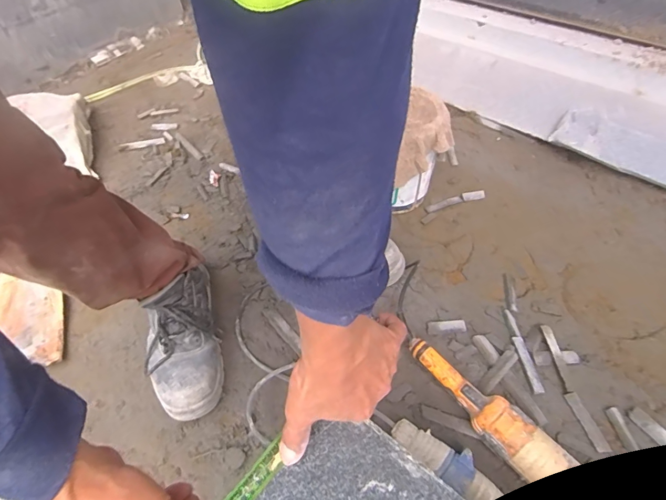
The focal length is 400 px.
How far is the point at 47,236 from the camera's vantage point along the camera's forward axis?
1.292 ft

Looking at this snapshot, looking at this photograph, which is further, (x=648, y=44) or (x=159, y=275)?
(x=648, y=44)

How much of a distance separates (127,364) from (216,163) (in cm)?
51.9

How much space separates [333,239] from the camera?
0.208 metres

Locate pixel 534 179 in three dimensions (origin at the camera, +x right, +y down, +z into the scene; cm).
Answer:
(47.9, -16.7, 95.7)

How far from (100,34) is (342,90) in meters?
1.565

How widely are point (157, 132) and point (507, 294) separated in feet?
3.122

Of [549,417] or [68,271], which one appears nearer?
[68,271]

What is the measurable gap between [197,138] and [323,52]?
1.020 meters

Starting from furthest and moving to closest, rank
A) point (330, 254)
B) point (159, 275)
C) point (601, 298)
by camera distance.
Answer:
point (601, 298)
point (159, 275)
point (330, 254)

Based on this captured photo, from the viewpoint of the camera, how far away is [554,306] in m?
0.752

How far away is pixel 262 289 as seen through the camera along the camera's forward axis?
30.11 inches

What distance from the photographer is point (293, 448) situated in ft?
1.285

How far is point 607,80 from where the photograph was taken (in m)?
0.950

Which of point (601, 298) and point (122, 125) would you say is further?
point (122, 125)

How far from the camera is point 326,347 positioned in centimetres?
29.0

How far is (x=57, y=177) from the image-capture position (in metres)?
0.385

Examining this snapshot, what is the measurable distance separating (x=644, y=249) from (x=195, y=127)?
1104 millimetres

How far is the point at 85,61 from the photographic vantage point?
1350 millimetres

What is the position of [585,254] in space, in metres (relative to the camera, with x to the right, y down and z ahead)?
(0.512, 0.010, 0.819)

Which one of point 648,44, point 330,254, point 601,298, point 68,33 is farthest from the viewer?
point 68,33

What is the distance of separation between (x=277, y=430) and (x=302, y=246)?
0.500m

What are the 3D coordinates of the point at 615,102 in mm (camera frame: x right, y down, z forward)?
(653, -340, 932)
